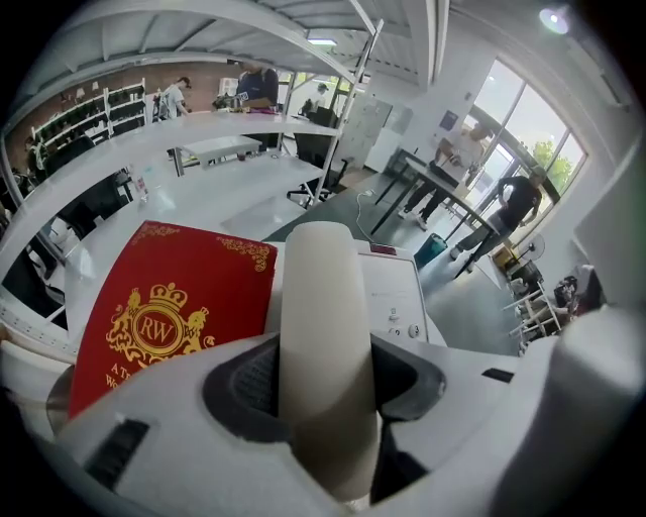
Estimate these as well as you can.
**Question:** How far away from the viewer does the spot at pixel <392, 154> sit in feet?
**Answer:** 10.3 ft

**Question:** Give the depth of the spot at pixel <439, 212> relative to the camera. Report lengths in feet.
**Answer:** 9.8 ft

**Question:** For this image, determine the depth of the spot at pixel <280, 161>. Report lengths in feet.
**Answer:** 3.7 ft

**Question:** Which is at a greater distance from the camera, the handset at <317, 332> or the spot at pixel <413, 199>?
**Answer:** The spot at pixel <413, 199>

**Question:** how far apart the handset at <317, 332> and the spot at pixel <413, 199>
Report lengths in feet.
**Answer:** 8.1 ft

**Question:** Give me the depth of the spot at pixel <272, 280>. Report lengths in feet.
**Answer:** 0.4 ft

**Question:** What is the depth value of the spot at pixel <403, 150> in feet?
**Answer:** 9.9 ft

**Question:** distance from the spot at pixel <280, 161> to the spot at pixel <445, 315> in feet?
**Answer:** 6.9 ft

